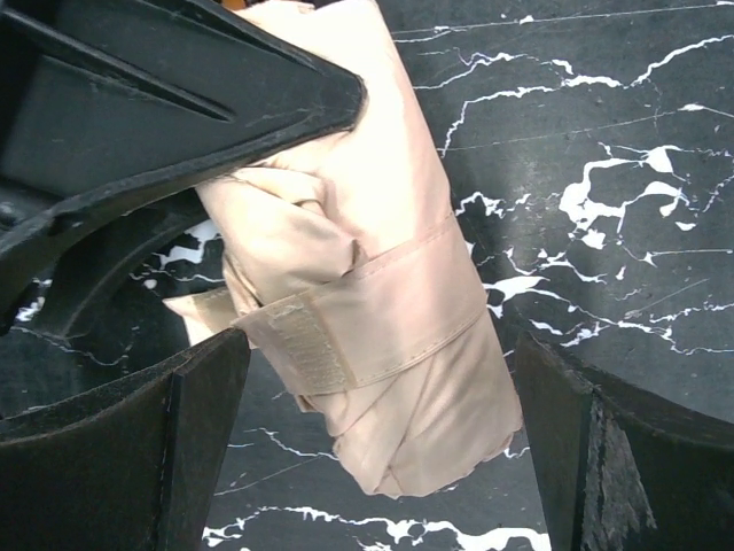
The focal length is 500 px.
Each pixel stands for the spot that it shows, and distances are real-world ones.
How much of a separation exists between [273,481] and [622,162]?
18.3 cm

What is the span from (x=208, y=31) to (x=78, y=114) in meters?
0.037

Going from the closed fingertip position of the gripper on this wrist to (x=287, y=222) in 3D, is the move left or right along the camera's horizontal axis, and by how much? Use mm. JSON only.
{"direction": "left", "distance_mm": 24}

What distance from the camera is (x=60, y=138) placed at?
121mm

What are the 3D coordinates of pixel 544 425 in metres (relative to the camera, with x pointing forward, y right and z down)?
(0.114, 0.042, 0.035)

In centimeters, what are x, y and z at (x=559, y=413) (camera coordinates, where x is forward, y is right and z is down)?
(10.3, 4.1, 3.0)

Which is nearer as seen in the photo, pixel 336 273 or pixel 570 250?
pixel 336 273

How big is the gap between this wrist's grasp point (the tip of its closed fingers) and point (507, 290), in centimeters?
5.8

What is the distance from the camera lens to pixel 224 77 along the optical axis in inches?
5.05

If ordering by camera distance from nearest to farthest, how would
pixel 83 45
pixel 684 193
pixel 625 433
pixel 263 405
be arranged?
pixel 625 433 → pixel 83 45 → pixel 684 193 → pixel 263 405

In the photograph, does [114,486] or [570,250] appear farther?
[570,250]

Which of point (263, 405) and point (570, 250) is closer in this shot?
point (570, 250)

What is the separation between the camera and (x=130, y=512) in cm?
8.7

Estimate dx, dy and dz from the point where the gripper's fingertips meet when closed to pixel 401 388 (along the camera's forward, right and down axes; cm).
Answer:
(-1.1, 0.6, 1.2)

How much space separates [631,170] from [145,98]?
15.1cm

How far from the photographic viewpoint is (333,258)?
0.132 metres

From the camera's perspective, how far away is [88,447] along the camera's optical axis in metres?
0.076

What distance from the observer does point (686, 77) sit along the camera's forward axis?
0.158m

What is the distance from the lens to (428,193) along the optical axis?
14.0 cm

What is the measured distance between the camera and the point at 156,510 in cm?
9.5

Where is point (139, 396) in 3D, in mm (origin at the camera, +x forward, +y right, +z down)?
(93, -41, 22)

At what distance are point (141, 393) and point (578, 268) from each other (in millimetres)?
143

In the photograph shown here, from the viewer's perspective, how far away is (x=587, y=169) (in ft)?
0.551

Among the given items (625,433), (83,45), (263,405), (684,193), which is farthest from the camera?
(263,405)

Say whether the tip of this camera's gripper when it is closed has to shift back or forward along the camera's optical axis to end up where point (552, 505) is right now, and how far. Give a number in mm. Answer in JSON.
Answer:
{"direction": "back", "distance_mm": 40}

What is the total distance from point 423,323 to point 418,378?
1.5 centimetres

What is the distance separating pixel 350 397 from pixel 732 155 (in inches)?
5.84
